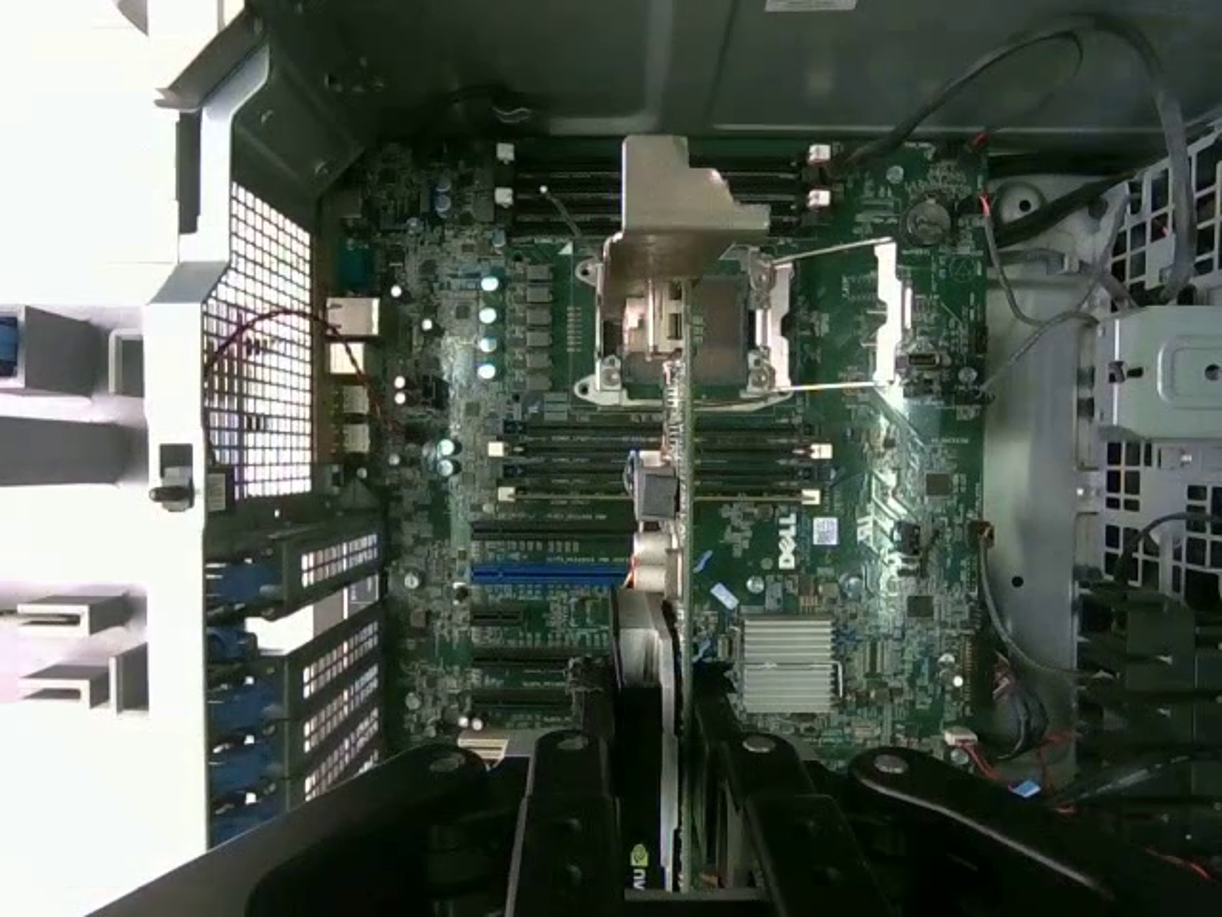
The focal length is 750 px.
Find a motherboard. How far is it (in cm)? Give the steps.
Location: (503, 409)
Edges: (335, 452), (982, 452)
Size in pixels = 982 − 335 = 647 px
Physical size ≈ 30.3 cm
Depth = focal length × physical size / size in pixels = 750 × 30.3 / 647 = 35.1 cm
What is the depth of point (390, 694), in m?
0.364
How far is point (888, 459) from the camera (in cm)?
35.5
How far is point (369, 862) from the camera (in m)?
0.087
